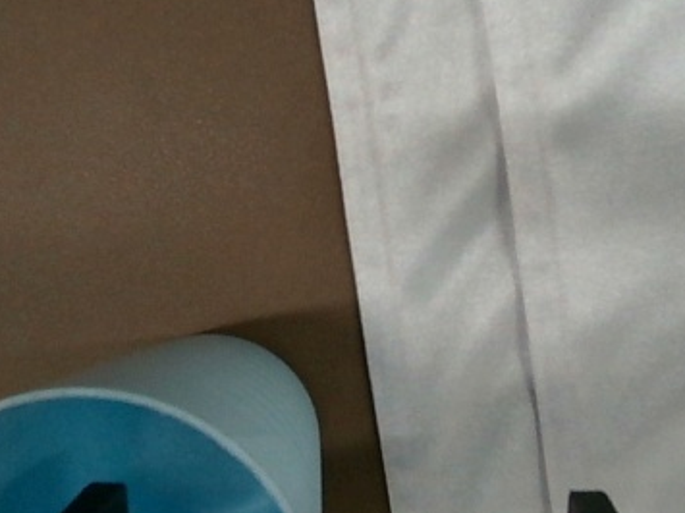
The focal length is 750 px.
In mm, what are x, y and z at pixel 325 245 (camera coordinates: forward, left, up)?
(201, 4, 3)

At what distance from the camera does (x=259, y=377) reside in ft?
0.572

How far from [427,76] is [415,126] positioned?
0.52 inches

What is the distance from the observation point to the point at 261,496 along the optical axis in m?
0.210

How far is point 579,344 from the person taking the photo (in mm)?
196

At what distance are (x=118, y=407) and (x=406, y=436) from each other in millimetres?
78

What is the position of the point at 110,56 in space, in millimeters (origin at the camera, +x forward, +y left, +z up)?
(200, 61, 53)

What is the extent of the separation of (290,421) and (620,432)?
0.305 feet

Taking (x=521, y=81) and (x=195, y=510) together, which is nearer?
(x=521, y=81)

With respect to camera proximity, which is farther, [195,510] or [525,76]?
[195,510]

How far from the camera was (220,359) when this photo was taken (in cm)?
17.5

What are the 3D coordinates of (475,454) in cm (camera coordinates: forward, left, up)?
(20.3, -3.6, -5.4)

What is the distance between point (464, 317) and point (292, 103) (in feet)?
0.238

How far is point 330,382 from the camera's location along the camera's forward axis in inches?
8.09

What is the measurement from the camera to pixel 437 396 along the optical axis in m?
0.202

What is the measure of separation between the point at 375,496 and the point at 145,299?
83 millimetres

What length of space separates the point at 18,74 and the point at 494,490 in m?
0.170

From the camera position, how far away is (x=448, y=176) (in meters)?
0.195

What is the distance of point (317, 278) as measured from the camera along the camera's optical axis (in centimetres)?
20.2

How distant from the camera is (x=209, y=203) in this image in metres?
0.203
